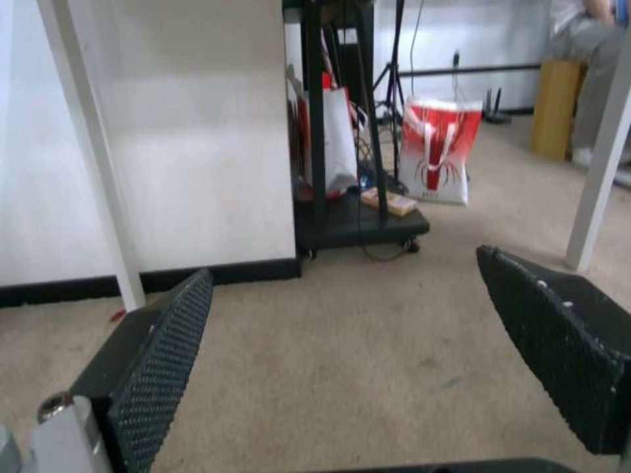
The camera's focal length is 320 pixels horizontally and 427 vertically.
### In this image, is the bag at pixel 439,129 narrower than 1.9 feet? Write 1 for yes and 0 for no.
1

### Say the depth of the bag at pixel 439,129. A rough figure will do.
4 feet

